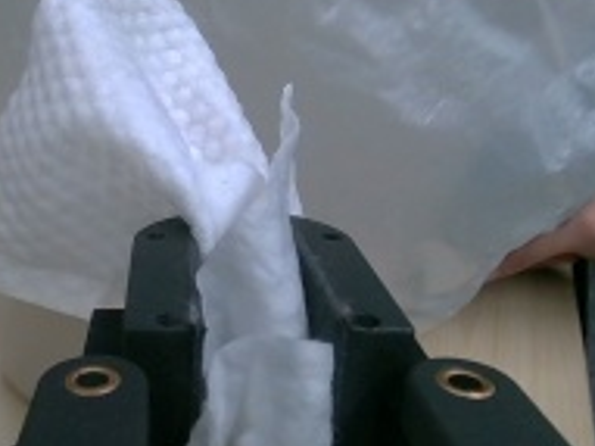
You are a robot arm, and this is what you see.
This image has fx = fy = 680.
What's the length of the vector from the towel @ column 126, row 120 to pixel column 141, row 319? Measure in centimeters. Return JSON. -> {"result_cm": 4.5}
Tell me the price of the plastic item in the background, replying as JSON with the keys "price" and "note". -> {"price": null, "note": "The price can't be told from the photo."}
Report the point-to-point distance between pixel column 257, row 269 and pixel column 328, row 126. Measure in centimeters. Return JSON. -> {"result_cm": 9.4}
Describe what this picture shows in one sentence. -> A black gripper holds a textured white cloth or tissue between its jaws, with a translucent plastic sheet or bag behind it and part of a person's hand at the right edge.
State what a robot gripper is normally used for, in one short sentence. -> It is used to grasp, hold and move objects.
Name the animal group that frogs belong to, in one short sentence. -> Frogs are amphibians.
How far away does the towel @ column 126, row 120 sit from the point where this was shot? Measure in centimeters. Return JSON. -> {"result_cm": 11.0}
